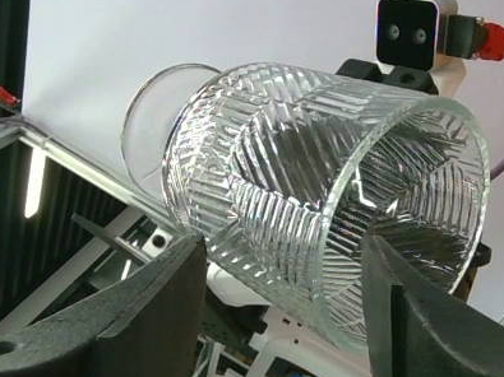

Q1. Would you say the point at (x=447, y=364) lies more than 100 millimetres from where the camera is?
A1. No.

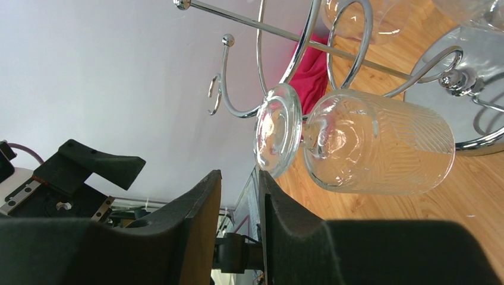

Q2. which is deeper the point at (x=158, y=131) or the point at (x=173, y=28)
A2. point at (x=158, y=131)

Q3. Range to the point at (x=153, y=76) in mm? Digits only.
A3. 624

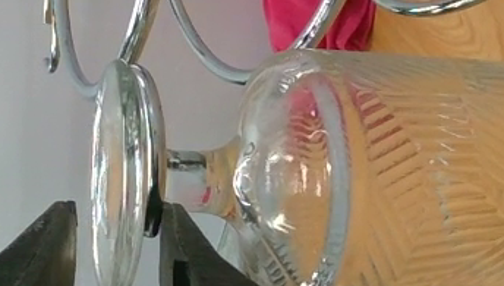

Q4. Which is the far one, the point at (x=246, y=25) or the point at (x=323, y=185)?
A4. point at (x=246, y=25)

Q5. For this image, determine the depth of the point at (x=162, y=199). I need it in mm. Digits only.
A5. 132

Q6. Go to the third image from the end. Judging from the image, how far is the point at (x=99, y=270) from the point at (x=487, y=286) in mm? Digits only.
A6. 4336

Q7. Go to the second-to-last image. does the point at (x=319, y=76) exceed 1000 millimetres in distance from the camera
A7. No.

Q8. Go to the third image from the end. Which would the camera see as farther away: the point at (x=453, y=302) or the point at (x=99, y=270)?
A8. point at (x=99, y=270)

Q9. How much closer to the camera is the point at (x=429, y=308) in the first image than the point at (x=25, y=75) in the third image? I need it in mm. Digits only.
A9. 582

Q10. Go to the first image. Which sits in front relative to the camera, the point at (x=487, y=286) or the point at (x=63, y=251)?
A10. point at (x=487, y=286)

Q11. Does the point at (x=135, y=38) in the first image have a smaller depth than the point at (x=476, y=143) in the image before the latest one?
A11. No.

